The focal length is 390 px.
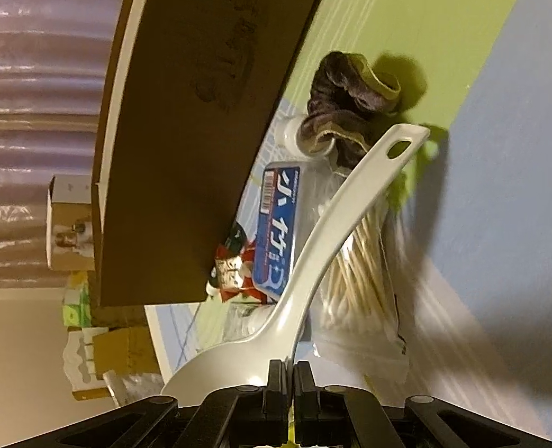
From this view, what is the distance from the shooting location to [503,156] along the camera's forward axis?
0.137 metres

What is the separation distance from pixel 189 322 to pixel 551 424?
1.426 feet

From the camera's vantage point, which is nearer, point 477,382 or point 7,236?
point 477,382

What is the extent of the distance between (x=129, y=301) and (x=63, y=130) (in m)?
1.351

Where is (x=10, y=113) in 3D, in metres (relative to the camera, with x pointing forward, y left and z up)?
(1.279, 1.053, 0.475)

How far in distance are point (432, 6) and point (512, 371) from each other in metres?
0.175

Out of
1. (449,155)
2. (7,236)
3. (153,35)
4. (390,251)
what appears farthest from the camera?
(7,236)

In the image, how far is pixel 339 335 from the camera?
0.208 metres

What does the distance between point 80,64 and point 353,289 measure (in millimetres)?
1551

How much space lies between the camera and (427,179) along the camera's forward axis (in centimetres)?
17.3

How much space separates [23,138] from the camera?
53.17 inches

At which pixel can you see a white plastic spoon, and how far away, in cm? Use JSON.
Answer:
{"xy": [331, 238], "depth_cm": 14.5}

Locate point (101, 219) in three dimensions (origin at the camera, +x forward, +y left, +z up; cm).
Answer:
(47.1, 22.1, 1.0)

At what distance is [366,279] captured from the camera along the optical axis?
18.2 centimetres

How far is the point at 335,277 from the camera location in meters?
0.203

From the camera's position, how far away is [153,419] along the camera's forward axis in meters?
0.074

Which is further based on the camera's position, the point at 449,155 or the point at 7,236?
the point at 7,236

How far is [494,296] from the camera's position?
0.450ft
